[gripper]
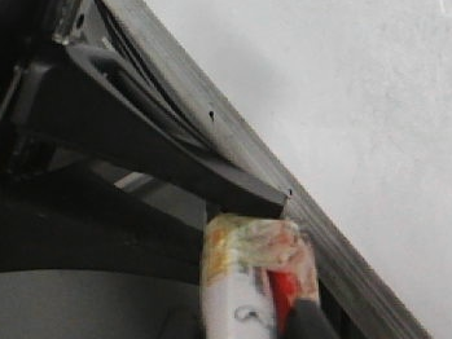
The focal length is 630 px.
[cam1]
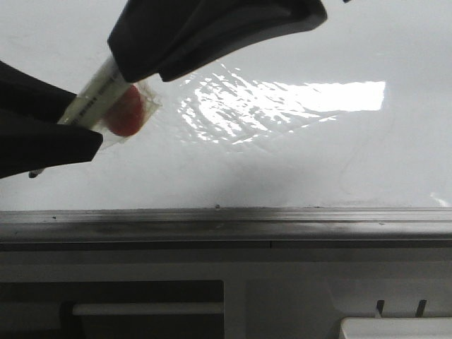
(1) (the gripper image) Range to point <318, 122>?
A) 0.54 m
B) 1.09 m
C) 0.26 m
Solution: C
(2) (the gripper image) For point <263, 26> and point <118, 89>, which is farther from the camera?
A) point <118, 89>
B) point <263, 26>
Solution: B
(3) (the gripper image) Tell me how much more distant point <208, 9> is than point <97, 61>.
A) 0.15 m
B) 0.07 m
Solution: A
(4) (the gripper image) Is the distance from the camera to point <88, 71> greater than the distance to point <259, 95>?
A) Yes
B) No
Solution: B
